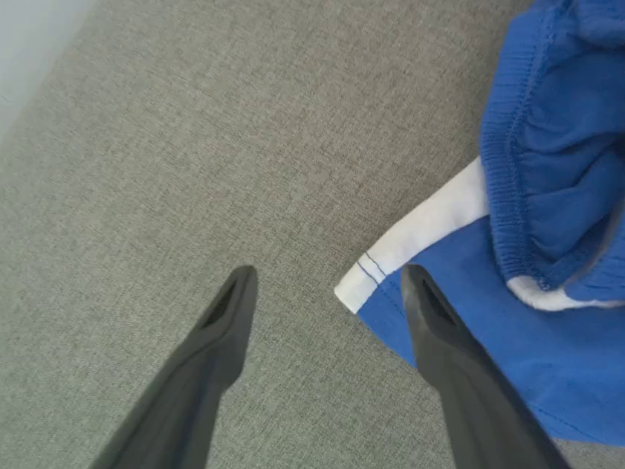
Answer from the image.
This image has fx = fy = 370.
### Tell me the distance from the viewpoint to the surface at column 0, row 49. Reply in plain English.
The surface at column 0, row 49 sits 28.2 cm from the camera.

### Tell me how far into the scene the surface at column 328, row 225 sits, measured from the camera. Reply in plain English.
The depth of the surface at column 328, row 225 is 16.7 cm.

### Estimate how far the surface at column 516, row 220 lies from the surface at column 0, row 49 in the physical scene. Reply in plain English.
The Euclidean distance from the surface at column 0, row 49 to the surface at column 516, row 220 measures 37.8 cm.

### How far are the surface at column 216, row 467 and the surface at column 271, row 441 from each other? Reply in plain English.
Measured in 3D, the distance from the surface at column 216, row 467 to the surface at column 271, row 441 is 2.9 cm.

### In this photo, does the surface at column 373, row 443 lie less than 7 cm from the point the shot was taken from? Yes or no?
No

### How far does the camera sit from the surface at column 271, row 441? Reply in plain English.
The surface at column 271, row 441 is at a depth of 16.1 cm.

### What's the distance from my viewpoint to the surface at column 216, row 467? Reply in plain English.
Along the camera's viewing axis, the surface at column 216, row 467 is 16.6 cm out.

